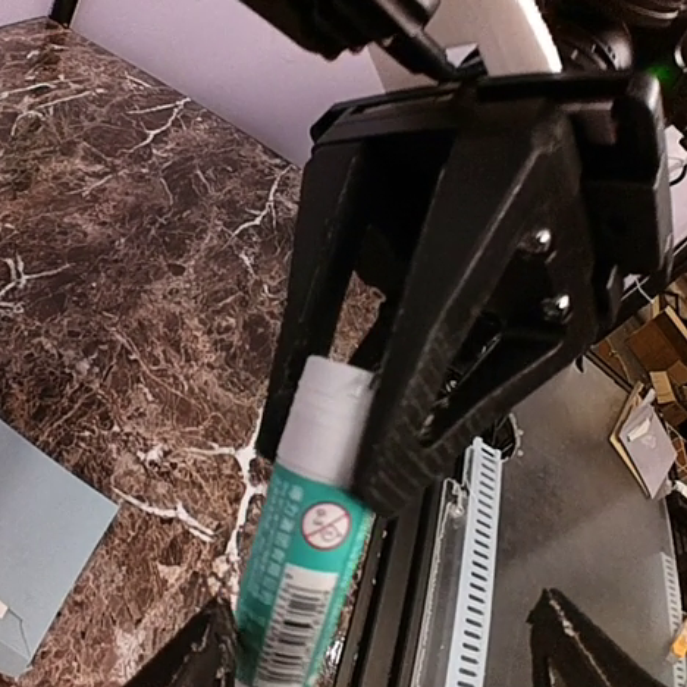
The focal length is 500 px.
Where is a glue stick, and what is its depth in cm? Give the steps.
Position in the image: (314, 527)
Edges: (259, 524), (360, 551)
Size in the image = sqrt((360 - 259)^2 + (551 - 524)^2) = 105 px
Real size: about 2.1 cm
Distance from the camera = focal length * real size / size in the image = 500 * 2.1 / 105 = 10.0 cm
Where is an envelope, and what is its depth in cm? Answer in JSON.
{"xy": [13, 524], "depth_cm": 22.2}
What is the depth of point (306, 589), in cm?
9.4
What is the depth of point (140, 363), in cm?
33.8
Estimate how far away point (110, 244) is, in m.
0.381
